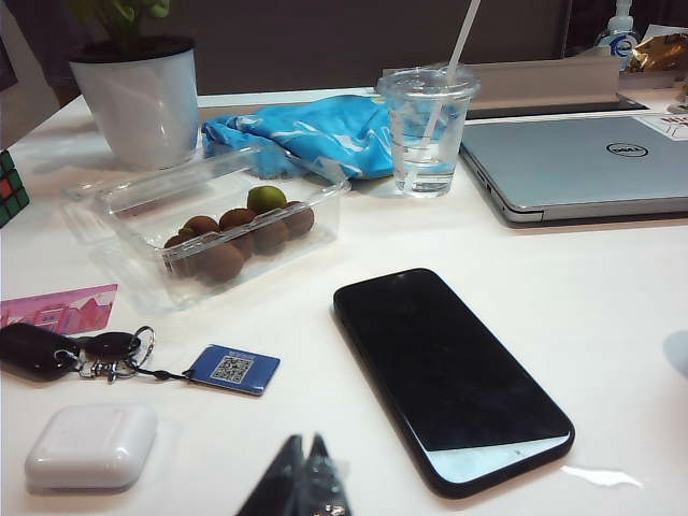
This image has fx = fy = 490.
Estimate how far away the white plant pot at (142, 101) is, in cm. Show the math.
Real size ≈ 12.1 cm
Edge pixels: (132, 61), (148, 168)
Size in the image = sqrt((148 - 132)^2 + (168 - 61)^2) = 108 px
Depth = focal length * real size / size in the image = 490 * 12.1 / 108 = 54.9 cm
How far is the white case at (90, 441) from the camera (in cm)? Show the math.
Real size ≈ 4.2 cm
Edge pixels: (90, 405), (90, 487)
Size in the image = 487 - 405 = 82 px
Depth = focal length * real size / size in the image = 490 * 4.2 / 82 = 25.1 cm
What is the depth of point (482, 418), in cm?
25.6
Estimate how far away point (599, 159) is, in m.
0.507
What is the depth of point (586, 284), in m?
0.365
